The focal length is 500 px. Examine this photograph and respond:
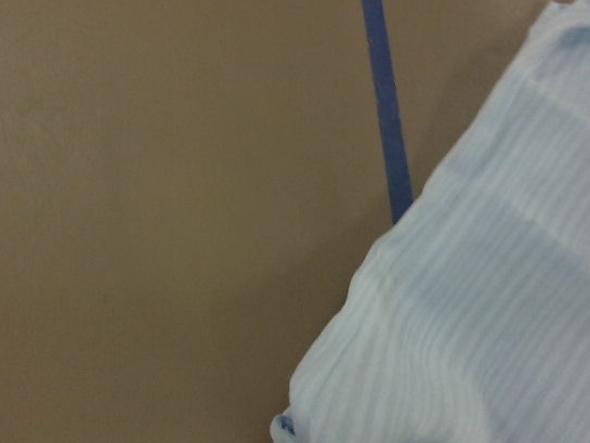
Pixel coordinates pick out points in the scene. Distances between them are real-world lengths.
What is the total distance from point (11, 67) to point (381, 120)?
8.00 inches

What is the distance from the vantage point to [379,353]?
19.6 centimetres

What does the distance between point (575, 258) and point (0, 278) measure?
0.266 metres

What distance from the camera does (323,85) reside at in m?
0.250

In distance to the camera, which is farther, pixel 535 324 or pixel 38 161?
pixel 38 161

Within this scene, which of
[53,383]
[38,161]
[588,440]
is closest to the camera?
[588,440]

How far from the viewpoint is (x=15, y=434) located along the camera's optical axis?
0.739 ft

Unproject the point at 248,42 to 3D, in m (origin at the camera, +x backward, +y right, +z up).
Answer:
(-0.261, -0.024, 0.092)

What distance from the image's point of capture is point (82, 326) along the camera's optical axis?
0.234m

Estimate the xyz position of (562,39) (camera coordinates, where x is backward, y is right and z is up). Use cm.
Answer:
(-24.0, 12.5, 8.5)

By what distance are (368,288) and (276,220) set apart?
55mm

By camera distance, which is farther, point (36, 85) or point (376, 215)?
point (36, 85)

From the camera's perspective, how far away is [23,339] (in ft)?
0.773

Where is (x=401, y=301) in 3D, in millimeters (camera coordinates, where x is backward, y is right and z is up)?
(-207, 43, -33)

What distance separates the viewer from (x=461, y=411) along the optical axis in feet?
0.640

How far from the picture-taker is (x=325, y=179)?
0.780 ft

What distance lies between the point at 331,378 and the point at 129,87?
179 millimetres

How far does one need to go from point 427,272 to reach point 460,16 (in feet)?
0.426

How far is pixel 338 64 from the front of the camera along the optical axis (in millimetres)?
252

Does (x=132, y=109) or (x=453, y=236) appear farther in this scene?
(x=132, y=109)

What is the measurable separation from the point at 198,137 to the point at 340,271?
97 millimetres

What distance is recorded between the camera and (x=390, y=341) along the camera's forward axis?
0.199 metres

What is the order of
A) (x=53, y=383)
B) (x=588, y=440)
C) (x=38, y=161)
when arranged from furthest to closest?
(x=38, y=161) > (x=53, y=383) > (x=588, y=440)
